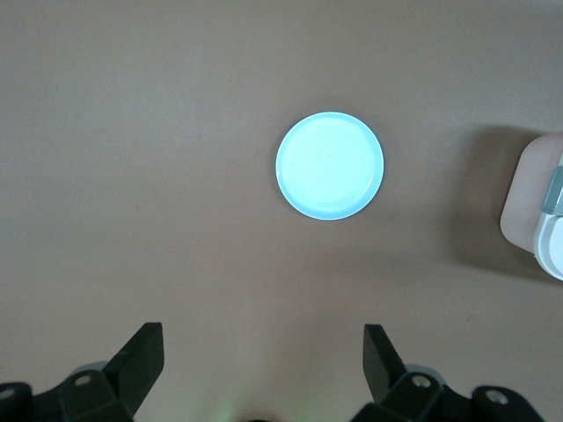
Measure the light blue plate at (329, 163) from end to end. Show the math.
Physical size ≈ 18.5 cm
Opposite edges: (329, 112), (329, 219)
Size in pixels = 219 - 112 = 107 px
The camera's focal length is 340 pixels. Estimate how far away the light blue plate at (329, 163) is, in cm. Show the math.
Depth = focal length * physical size / size in pixels = 340 * 18.5 / 107 = 58.8 cm
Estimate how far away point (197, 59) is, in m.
0.59
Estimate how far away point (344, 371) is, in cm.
67.3
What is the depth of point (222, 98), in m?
0.59
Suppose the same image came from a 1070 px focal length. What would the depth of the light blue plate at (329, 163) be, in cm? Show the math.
Depth = focal length * physical size / size in pixels = 1070 * 18.5 / 107 = 185.0 cm
